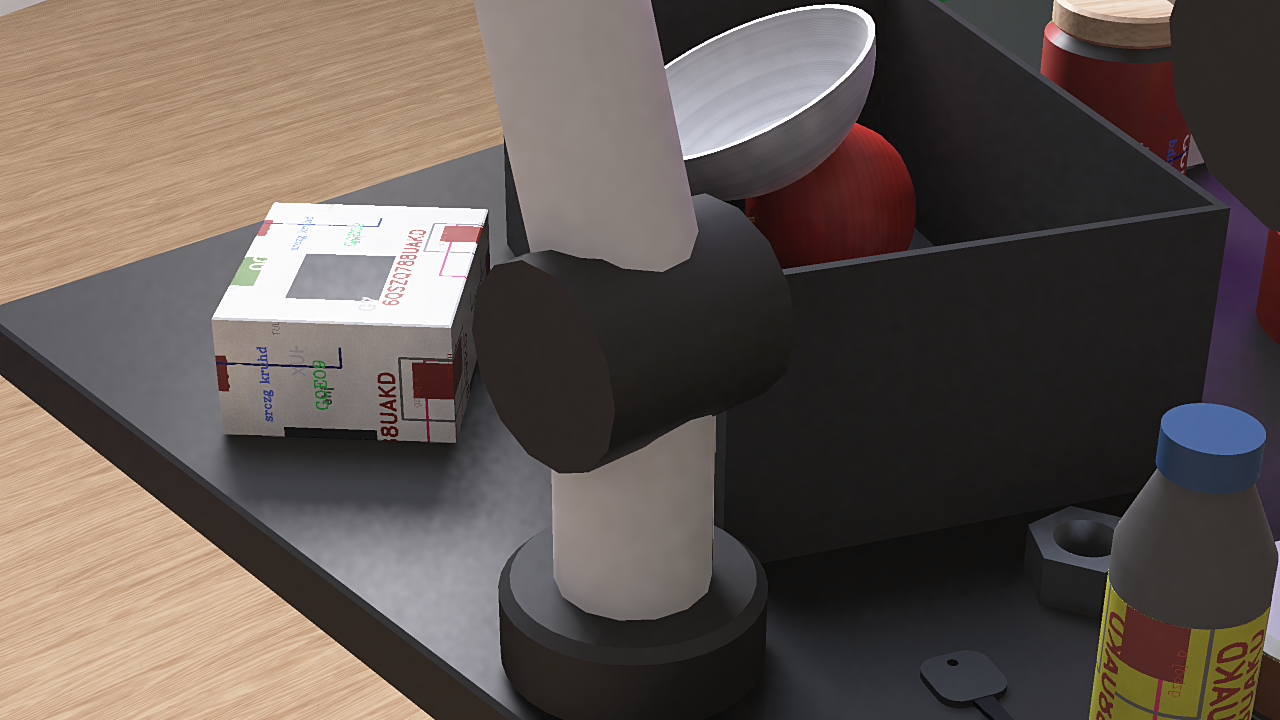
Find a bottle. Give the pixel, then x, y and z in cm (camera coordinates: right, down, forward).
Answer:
[1189, 577], at (16.0, 6.3, 61.7)

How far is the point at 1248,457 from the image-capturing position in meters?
0.608

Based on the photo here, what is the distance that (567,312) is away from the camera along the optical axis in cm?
63.9

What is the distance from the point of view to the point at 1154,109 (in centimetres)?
98.4

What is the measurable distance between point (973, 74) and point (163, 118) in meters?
2.644

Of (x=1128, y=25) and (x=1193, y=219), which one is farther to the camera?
(x=1128, y=25)

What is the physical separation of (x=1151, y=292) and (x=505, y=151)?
1.132 ft

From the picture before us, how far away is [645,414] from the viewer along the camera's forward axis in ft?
2.127

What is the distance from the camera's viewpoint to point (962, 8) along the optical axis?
4.430 ft

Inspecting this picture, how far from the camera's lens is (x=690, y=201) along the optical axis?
666mm

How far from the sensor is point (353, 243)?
91.3cm

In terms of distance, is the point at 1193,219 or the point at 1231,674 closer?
the point at 1231,674

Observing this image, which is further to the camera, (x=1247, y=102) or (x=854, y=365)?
(x=854, y=365)

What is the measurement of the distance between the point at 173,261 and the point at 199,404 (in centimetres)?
14.4

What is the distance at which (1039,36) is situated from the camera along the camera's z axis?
4.281 feet

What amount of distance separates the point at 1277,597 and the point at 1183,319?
0.133 meters

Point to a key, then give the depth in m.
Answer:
[966,682], 0.726 m

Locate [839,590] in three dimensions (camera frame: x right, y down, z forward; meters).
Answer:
(0.074, 0.085, 0.780)

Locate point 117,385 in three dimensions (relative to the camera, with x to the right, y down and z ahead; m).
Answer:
(-0.226, 0.011, 0.914)
